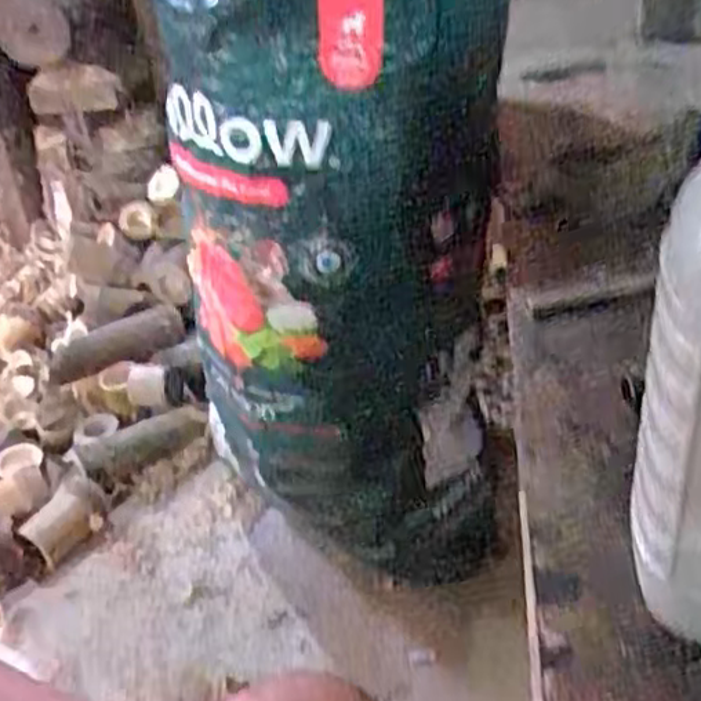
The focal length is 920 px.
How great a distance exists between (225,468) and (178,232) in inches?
17.14

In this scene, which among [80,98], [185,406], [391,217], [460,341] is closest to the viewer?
[391,217]

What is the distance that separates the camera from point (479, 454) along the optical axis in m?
1.104

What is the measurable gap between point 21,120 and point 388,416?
1026mm

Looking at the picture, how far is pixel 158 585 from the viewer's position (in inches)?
48.27

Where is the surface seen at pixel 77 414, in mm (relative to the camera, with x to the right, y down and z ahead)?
(-436, 102, 1463)

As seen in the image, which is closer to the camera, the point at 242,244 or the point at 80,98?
the point at 242,244

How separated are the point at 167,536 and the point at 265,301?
0.513 m

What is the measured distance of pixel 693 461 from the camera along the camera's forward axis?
15.18 inches

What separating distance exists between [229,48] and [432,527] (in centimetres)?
61.9

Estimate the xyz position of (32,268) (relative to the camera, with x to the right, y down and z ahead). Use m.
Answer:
(-0.632, -0.163, 1.814)

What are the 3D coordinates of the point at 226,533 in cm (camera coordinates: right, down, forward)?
(-17.5, 25.8, 130.1)

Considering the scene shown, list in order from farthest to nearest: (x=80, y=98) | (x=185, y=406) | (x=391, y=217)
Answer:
1. (x=80, y=98)
2. (x=185, y=406)
3. (x=391, y=217)

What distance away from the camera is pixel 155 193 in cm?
161.5

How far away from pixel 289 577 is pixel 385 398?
0.329 m

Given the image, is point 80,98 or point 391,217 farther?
point 80,98

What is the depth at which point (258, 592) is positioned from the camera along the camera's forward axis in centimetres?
120.4

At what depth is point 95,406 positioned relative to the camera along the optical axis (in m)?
1.470

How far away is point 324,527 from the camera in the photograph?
44.85 inches

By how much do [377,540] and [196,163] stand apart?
51.5cm

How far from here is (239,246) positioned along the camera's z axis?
3.098 feet

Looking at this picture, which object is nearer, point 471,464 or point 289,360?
point 289,360

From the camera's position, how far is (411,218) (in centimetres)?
91.5
